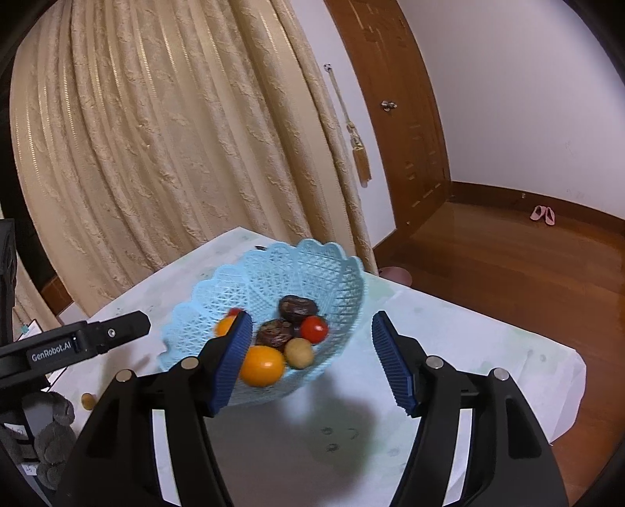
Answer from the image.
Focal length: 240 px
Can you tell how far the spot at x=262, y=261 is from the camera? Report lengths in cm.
30.8 cm

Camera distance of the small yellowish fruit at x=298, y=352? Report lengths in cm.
19.1 cm

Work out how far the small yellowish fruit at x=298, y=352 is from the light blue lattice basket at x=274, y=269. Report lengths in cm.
13.6 cm

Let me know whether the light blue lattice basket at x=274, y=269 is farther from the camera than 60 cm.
No

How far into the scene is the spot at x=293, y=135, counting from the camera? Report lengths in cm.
83.0 cm

